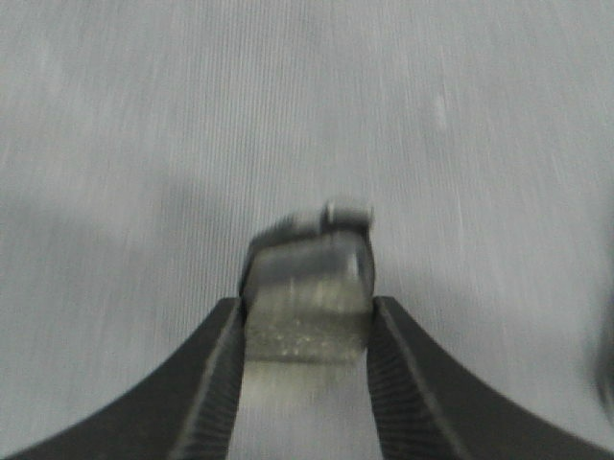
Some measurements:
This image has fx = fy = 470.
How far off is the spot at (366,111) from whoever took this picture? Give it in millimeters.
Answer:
172 mm.
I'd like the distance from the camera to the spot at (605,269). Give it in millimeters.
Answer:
177 mm.
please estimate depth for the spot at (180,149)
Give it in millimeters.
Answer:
177 mm.
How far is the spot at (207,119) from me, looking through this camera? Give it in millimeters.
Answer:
175 mm.
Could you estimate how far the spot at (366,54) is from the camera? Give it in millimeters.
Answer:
170 mm.
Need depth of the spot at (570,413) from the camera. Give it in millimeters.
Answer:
185 mm.
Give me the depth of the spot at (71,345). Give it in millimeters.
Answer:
190 mm.
